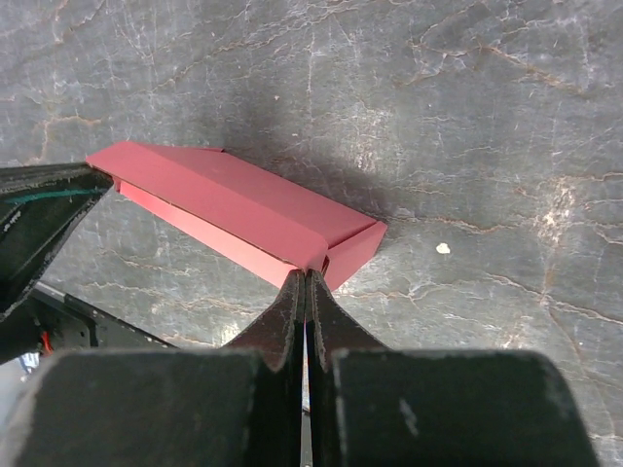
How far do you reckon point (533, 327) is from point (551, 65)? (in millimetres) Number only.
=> 131
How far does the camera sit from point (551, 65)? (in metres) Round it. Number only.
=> 0.17
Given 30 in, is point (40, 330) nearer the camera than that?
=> yes
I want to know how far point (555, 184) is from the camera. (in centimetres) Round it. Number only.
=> 18
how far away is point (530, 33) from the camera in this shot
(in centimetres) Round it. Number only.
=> 17
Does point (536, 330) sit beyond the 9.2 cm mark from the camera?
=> yes
